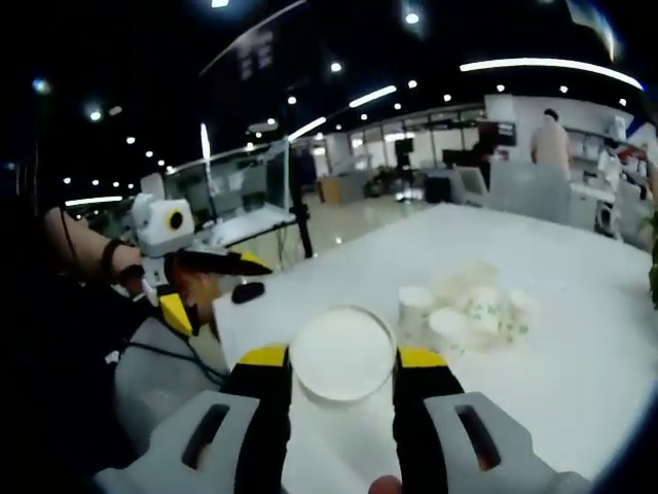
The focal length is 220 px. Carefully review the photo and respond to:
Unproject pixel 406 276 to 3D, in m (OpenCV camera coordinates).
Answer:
(0.162, 0.062, 0.516)

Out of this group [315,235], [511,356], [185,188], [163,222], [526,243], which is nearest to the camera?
[163,222]

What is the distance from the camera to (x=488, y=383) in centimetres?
20.6

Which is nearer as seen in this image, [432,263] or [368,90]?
[432,263]

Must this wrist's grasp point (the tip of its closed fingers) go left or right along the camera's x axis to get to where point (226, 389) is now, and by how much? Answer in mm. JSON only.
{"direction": "left", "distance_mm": 52}

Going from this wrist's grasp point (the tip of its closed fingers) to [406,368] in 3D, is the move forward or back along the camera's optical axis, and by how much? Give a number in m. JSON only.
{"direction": "back", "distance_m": 0.047}

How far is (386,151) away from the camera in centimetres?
502.1

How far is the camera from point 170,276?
194 mm

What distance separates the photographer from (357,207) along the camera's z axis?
4946 mm

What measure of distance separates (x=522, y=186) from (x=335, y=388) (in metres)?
1.157

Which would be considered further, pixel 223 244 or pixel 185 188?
pixel 185 188

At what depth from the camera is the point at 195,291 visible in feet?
0.802

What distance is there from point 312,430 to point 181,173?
6.273 meters

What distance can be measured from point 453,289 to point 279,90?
667mm

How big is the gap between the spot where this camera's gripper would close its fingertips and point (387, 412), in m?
0.178

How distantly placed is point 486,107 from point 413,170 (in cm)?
249.9

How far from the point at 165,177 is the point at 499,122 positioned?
714.5 centimetres

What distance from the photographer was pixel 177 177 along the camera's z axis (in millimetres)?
4338

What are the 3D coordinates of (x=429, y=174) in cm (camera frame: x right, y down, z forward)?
(190.3, -163.8, 421.8)

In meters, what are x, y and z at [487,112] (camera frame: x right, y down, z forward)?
(3.307, -3.102, 3.324)

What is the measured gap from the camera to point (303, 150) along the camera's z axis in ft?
17.129

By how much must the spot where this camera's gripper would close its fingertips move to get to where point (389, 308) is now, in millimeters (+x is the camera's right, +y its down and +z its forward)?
(85, 58, 289)

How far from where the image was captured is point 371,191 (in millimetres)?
5127

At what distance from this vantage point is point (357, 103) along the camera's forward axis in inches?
166.18

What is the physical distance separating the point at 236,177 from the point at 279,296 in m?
5.459

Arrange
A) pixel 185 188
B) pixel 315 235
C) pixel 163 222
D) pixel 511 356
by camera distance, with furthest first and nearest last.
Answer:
pixel 185 188, pixel 315 235, pixel 511 356, pixel 163 222
